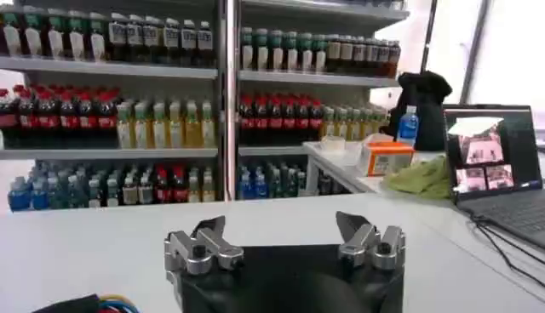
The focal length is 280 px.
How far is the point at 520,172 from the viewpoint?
0.756 m

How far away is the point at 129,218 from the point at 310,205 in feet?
1.224

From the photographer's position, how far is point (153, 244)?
45.9 centimetres

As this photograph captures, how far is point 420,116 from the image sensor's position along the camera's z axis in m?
1.236

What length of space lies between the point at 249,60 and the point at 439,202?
39.03 inches

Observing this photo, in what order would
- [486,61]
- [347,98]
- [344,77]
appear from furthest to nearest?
[486,61]
[347,98]
[344,77]

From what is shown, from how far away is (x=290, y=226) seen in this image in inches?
21.28

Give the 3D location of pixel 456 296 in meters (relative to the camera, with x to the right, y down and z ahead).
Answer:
(0.246, 0.184, 0.381)

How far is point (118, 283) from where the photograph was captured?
36.8 cm

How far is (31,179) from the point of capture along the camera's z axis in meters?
1.267

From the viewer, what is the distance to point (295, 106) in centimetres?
142.0

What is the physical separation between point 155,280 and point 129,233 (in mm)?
144

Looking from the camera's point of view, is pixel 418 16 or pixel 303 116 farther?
pixel 418 16

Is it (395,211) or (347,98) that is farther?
(347,98)

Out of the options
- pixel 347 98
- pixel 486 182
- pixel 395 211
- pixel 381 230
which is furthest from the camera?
pixel 347 98

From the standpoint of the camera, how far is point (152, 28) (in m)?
1.188

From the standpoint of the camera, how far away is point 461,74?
7.593 ft

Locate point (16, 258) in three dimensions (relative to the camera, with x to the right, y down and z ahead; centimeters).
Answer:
(-37.7, 14.1, 40.6)

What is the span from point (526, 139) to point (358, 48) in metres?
0.864

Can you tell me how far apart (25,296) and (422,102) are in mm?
1413

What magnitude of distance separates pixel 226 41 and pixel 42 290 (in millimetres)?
1000

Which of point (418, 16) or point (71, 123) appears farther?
point (418, 16)

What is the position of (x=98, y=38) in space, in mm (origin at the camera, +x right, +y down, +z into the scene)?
(-727, -503, 1140)
